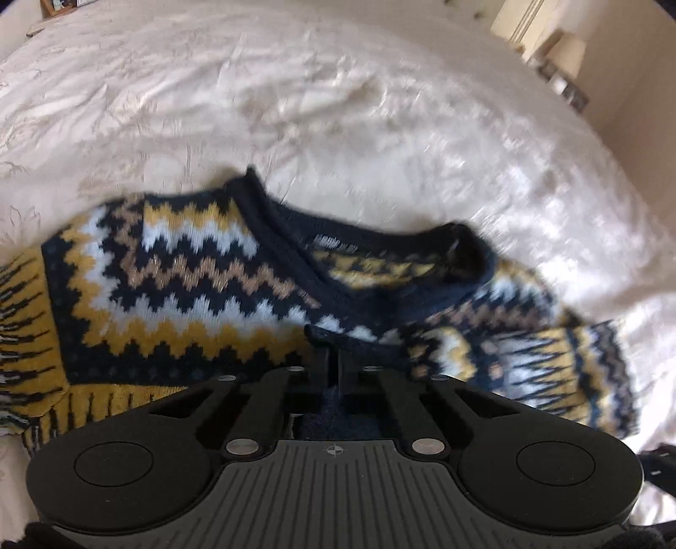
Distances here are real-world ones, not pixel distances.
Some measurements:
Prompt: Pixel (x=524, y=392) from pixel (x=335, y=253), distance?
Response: About 16.7 centimetres

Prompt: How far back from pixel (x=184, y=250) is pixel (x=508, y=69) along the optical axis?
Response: About 56.5 centimetres

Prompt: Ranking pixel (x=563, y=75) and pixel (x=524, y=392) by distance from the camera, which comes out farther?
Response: Pixel (x=563, y=75)

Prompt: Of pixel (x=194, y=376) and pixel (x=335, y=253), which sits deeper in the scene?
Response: Pixel (x=335, y=253)

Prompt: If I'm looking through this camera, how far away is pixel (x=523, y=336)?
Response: About 20.5 centimetres

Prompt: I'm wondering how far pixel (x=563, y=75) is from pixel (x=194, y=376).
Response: About 199.0 centimetres

